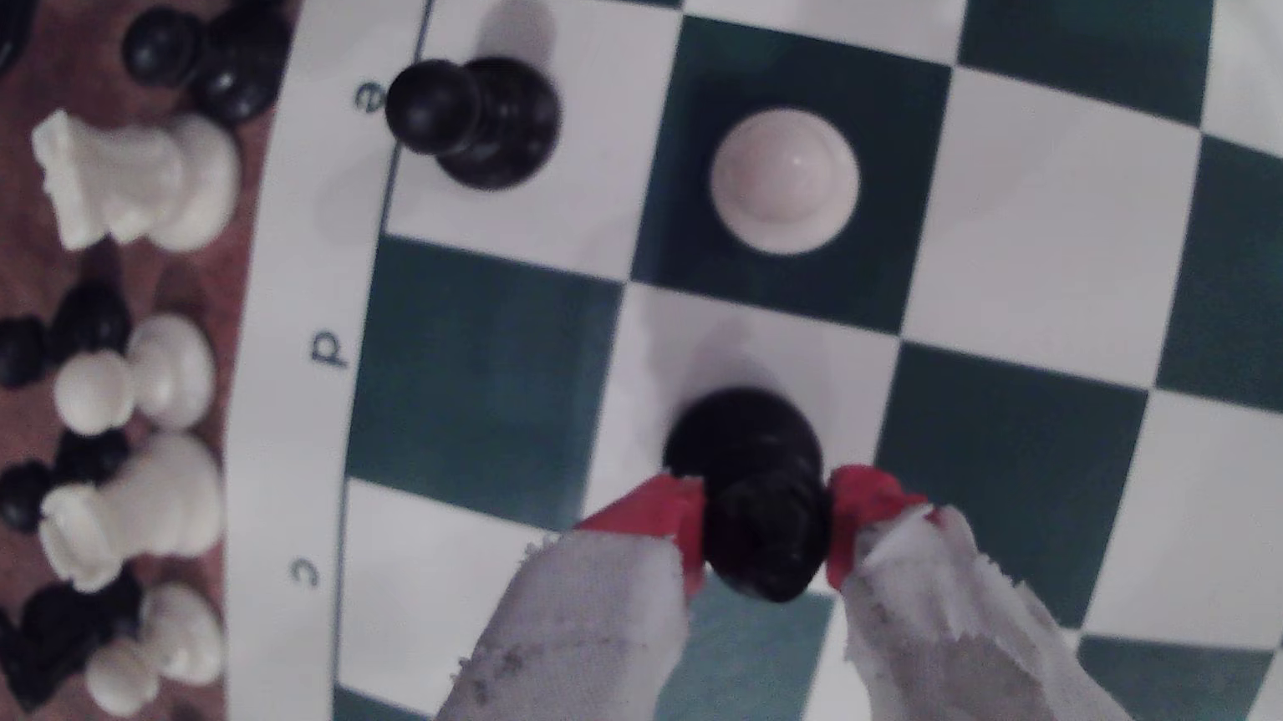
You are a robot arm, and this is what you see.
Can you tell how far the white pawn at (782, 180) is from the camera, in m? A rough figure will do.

0.13 meters

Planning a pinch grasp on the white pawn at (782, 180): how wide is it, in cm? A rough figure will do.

2 centimeters

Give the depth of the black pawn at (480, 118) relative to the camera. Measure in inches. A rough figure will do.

5 inches

